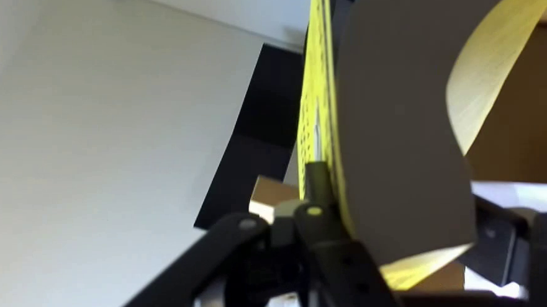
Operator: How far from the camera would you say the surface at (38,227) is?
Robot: 2.37 meters.
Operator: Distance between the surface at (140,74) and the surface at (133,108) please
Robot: Close to 0.24 meters.
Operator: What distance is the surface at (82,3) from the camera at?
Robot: Depth: 3.01 meters.
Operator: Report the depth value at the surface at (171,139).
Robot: Looks like 2.58 meters.
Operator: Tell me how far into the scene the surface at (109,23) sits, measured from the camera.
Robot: Roughly 2.95 meters.
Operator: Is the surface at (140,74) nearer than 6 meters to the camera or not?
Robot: yes
